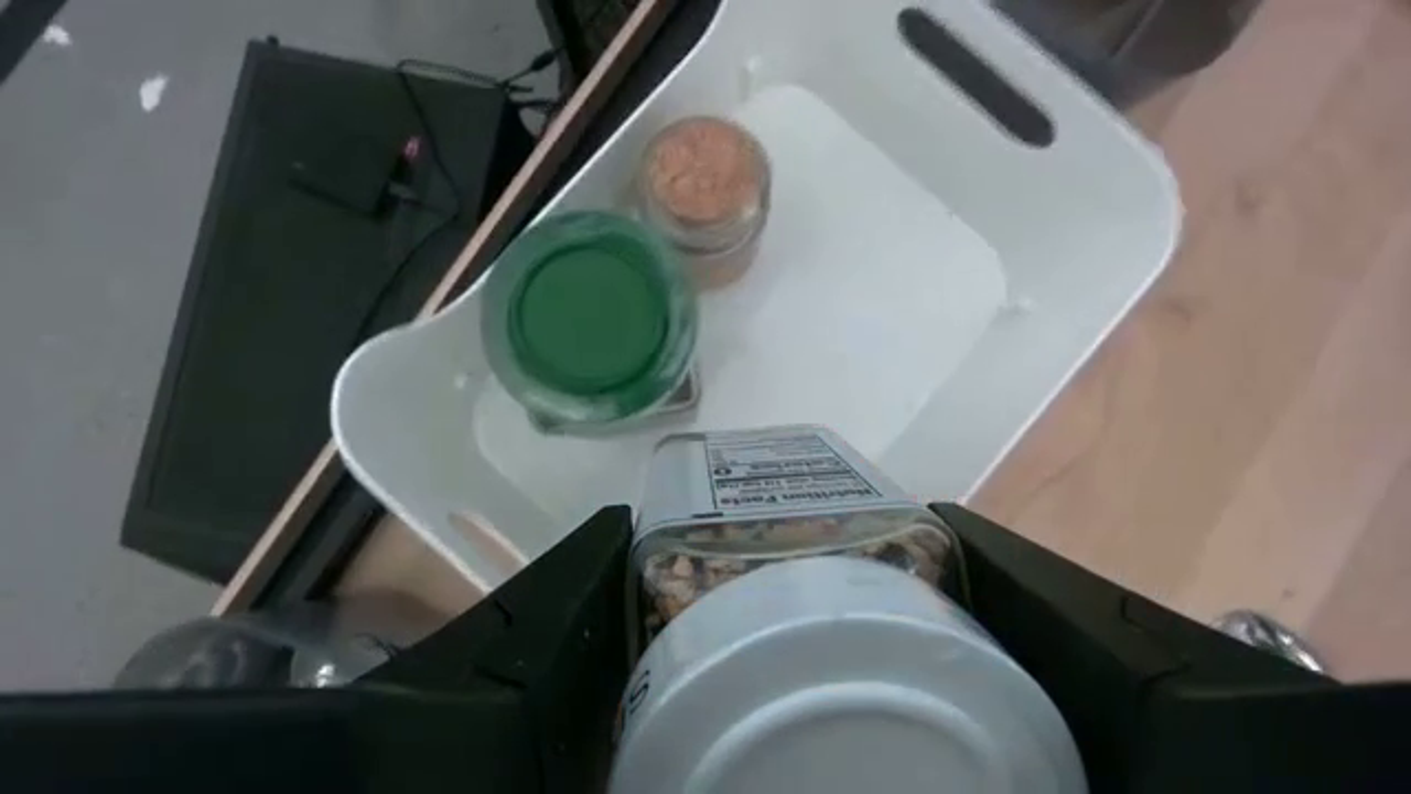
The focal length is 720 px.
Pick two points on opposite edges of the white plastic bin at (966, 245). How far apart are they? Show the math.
True span ≈ 19.5 cm
Edge pixels: (494, 585), (1045, 57)
Span in pixels = sqrt((1045 - 494)^2 + (585 - 57)^2) = 763 px
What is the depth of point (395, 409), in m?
0.192
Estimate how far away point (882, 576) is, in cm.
6.8
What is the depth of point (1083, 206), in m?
0.206
